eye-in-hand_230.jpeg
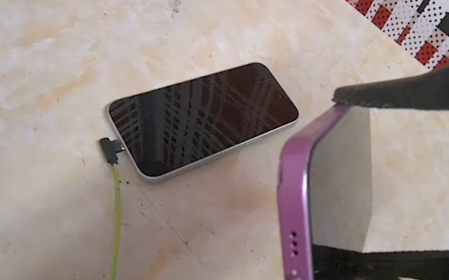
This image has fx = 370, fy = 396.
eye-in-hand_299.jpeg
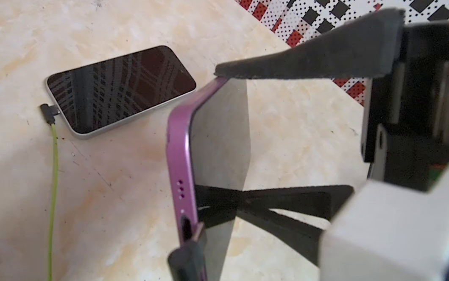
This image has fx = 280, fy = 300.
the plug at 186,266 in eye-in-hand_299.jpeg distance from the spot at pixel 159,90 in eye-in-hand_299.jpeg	25.7 cm.
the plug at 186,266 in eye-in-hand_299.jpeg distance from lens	7.4 cm.
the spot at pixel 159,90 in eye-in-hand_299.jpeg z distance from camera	30.9 cm.
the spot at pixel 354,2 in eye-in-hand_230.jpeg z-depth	53.7 cm.
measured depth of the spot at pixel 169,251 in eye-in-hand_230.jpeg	25.3 cm.
